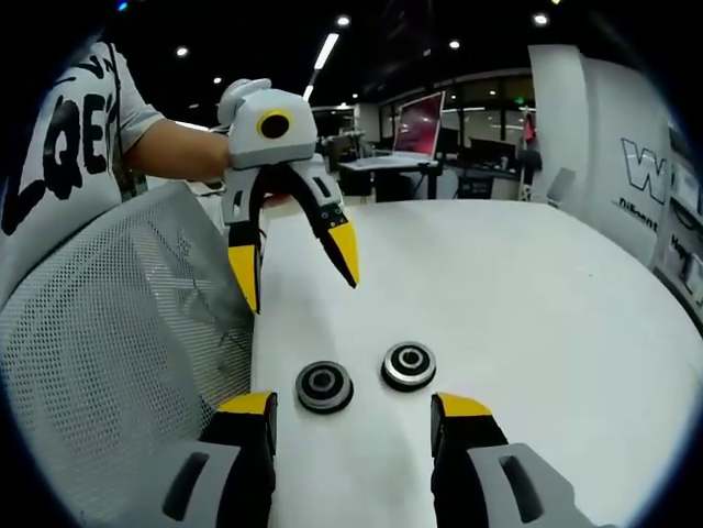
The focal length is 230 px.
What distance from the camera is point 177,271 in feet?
0.606

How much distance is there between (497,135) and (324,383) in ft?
11.506

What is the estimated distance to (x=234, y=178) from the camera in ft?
0.555

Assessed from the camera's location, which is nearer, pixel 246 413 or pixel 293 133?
pixel 246 413

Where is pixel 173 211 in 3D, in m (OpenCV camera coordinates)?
(-0.205, -0.076, 0.196)

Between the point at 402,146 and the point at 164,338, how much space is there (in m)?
0.853

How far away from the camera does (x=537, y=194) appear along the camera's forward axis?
1504 millimetres

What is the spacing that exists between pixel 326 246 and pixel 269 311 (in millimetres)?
123

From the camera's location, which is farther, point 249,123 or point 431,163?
point 431,163

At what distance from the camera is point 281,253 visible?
0.372 metres

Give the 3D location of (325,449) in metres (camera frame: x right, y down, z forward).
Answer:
(-0.020, 0.118, 0.130)

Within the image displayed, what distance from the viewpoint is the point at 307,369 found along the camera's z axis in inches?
6.76

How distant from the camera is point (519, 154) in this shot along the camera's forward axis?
1.618 metres

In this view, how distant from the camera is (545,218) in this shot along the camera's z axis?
1.660 ft

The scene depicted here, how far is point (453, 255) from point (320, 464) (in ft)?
1.053

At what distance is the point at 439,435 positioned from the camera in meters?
0.074

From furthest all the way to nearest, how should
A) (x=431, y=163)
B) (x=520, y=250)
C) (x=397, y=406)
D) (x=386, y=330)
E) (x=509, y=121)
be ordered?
1. (x=509, y=121)
2. (x=431, y=163)
3. (x=520, y=250)
4. (x=386, y=330)
5. (x=397, y=406)
